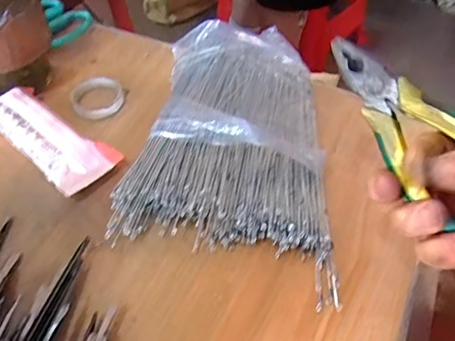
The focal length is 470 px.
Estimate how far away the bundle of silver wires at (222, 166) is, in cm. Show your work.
Edge pixels: (204, 22), (337, 308)
True size ≈ 25.1 cm
Size in pixels = √((337 − 204)² + (308 − 22)²) = 315 px
Depth = focal length × true size / size in pixels = 470 × 25.1 / 315 = 37.5 cm
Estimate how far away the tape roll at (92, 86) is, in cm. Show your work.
Edge pixels: (69, 98), (125, 98)
True size ≈ 5.0 cm
Size in pixels = 125 − 69 = 56 px
Depth = focal length × true size / size in pixels = 470 × 5.0 / 56 = 42.0 cm
